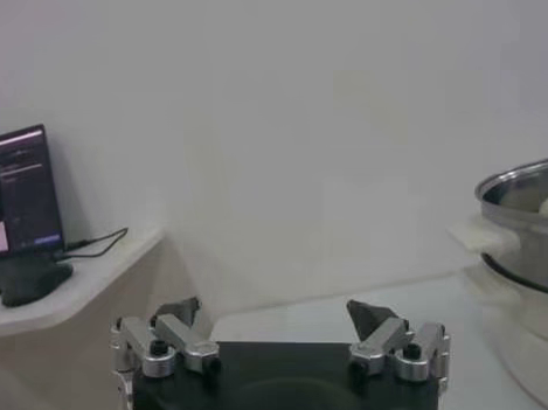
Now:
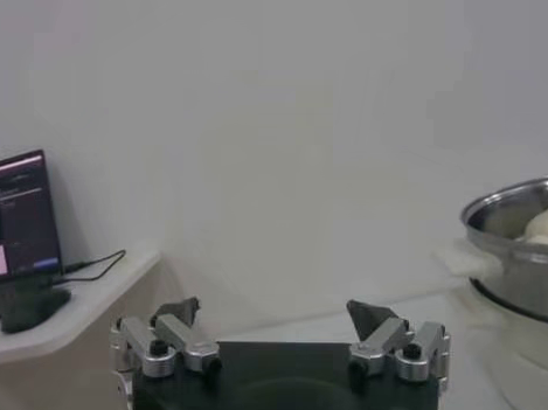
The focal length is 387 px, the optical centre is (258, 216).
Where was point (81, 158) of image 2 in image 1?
[82, 133]
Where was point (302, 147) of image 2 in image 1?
[309, 124]
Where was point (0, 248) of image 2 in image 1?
[1, 224]
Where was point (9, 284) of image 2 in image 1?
[11, 260]
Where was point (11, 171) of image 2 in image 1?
[11, 146]
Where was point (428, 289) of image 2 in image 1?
[434, 271]
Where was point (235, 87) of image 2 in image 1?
[241, 60]
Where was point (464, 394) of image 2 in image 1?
[472, 374]
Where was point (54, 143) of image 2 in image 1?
[54, 118]
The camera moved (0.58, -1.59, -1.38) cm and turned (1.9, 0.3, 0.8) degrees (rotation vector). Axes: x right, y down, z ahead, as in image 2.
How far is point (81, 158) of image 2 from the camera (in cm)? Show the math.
Match in image 1: (82, 133)
Lens distortion: small
Corrected for the turn = (82, 133) rotated by (-1.9, -0.3, -0.8) degrees = (80, 149)
Shift in y = 149 - 158 = -9 px, too small to triangulate
Estimated depth ≈ 78.4 cm
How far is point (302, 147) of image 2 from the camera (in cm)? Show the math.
Match in image 1: (309, 124)
Lens distortion: small
Corrected for the turn = (309, 124) rotated by (-1.9, -0.3, -0.8) degrees = (305, 137)
Shift in y = 137 - 147 = -10 px
Pixels from centre = 137 - 216 = -79 px
Depth = (focal length × move down - pixels from centre × move ahead) / shift = (387 × (-1.59) - (-79) × (-1.38)) / (-10) = (-615.33 - 109.02) / (-10) = -724.35 / (-10) = 72.4 cm
